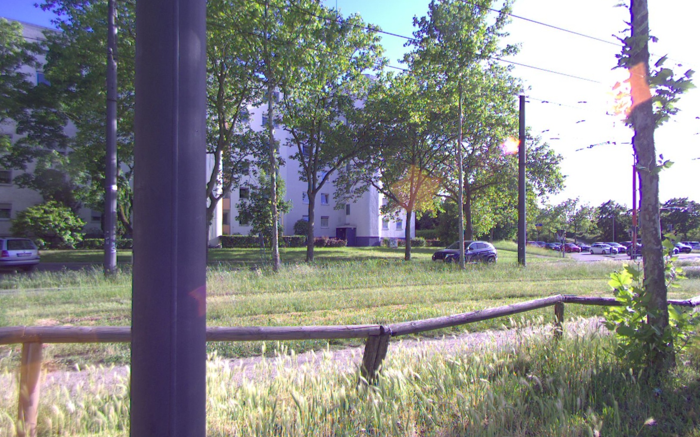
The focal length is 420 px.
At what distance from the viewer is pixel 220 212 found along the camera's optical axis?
4596 centimetres

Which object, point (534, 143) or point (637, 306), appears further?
point (534, 143)

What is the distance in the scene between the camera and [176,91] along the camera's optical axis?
183cm

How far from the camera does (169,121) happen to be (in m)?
1.82

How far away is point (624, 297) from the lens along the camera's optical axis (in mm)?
4474

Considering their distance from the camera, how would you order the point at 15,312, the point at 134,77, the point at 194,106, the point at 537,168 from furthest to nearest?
the point at 537,168
the point at 15,312
the point at 194,106
the point at 134,77

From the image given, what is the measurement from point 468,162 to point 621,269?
97.2 feet

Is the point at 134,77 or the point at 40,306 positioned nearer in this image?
the point at 134,77

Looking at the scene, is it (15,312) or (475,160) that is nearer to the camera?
(15,312)

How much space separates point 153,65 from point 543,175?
121ft

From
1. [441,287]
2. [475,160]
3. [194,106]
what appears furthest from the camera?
[475,160]

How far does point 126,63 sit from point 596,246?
7238 centimetres

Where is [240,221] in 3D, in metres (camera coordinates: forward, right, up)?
(37.71, -9.88, -0.32)

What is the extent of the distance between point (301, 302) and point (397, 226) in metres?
52.5

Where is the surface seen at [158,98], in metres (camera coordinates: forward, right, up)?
(1.80, -0.82, 0.49)

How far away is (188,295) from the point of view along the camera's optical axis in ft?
30.8

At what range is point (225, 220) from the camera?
45903mm

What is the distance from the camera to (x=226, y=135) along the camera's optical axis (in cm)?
2108

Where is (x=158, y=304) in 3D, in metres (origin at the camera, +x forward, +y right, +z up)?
(7.42, -3.42, -1.47)

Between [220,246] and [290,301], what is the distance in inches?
1142

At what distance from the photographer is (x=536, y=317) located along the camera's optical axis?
757 centimetres

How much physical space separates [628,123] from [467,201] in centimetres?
3271

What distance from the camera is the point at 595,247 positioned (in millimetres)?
63671
